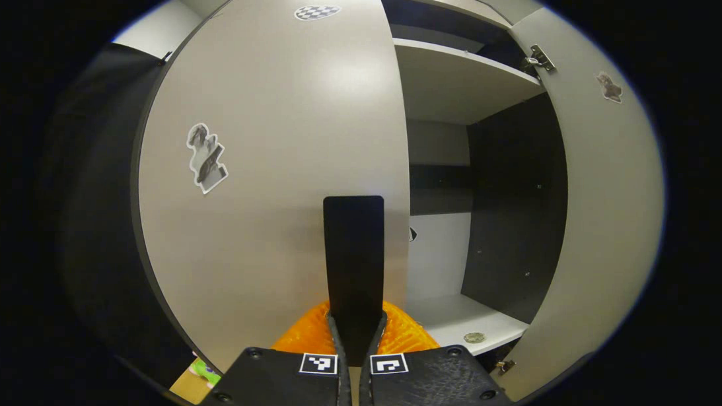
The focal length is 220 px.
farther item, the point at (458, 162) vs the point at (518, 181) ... the point at (458, 162)
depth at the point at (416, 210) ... 43 cm
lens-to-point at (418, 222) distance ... 43 cm
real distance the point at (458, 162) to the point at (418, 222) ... 18 cm
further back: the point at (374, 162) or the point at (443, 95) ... the point at (443, 95)
